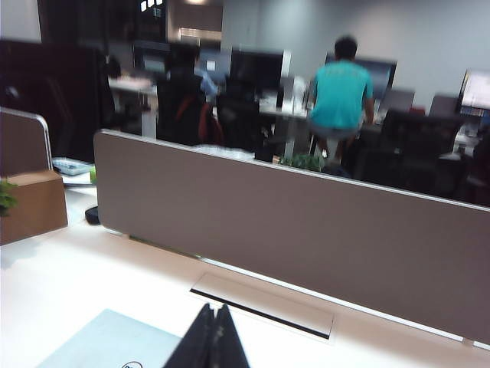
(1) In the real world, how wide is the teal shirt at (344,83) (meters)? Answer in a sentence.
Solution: From the image, the width of the teal shirt at (344,83) is estimated at 0.41 meters.
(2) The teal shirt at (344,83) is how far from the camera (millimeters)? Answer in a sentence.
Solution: The teal shirt at (344,83) has a depth from the camera of 2933 millimeters.
